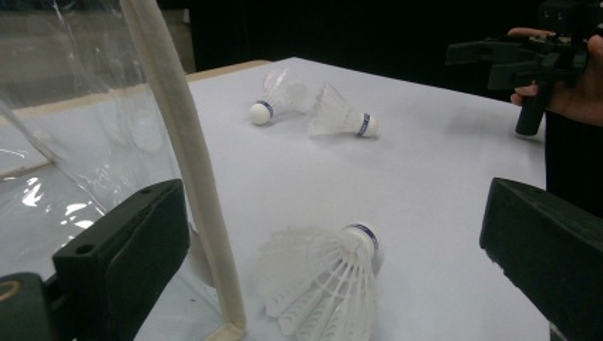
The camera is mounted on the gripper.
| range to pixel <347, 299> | 18.2 cm. |
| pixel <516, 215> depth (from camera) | 7.8 cm. |
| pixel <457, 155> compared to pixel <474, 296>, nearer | Pixel <474, 296>. |
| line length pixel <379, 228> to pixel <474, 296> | 7.5 cm. |
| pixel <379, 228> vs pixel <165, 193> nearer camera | Pixel <165, 193>. |
